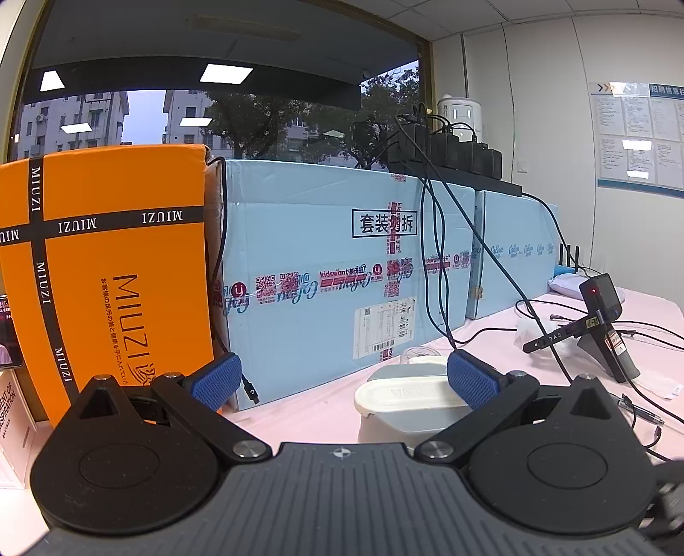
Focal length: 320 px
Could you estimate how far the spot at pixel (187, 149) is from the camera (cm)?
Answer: 24.1 cm
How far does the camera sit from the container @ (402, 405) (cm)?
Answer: 12.8 cm
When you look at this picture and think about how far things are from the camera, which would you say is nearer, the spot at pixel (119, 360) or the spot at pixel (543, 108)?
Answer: the spot at pixel (119, 360)
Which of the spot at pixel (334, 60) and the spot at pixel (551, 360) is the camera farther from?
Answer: the spot at pixel (334, 60)
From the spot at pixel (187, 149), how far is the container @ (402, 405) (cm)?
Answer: 25.9 cm
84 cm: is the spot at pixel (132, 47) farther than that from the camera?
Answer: yes
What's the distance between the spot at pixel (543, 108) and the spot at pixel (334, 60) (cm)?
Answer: 233.9 cm
